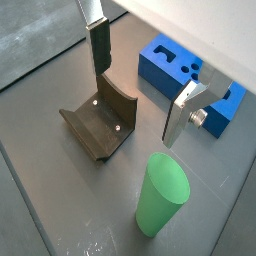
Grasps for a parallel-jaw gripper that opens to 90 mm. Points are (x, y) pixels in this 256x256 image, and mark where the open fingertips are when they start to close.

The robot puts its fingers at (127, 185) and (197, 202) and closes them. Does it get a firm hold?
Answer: Yes

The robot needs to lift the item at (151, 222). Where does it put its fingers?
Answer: [[123, 185], [200, 195]]

